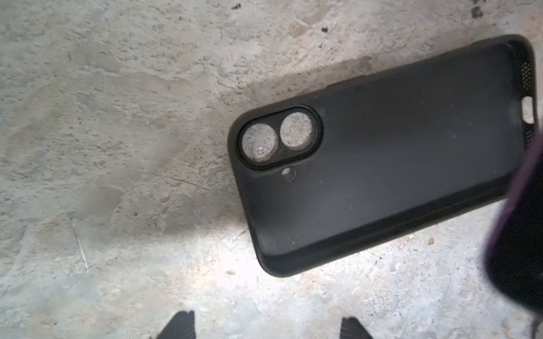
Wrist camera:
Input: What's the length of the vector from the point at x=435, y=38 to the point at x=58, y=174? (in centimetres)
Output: Approx. 17.9 centimetres.
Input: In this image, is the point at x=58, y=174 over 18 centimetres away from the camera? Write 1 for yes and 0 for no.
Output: 0
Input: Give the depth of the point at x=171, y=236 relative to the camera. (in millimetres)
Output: Approx. 137 millimetres.
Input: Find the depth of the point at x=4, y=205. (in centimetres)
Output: Approx. 12.3 centimetres.
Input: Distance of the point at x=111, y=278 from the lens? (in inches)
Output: Approx. 5.4 inches.
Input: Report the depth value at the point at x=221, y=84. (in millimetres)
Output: Approx. 128 millimetres.
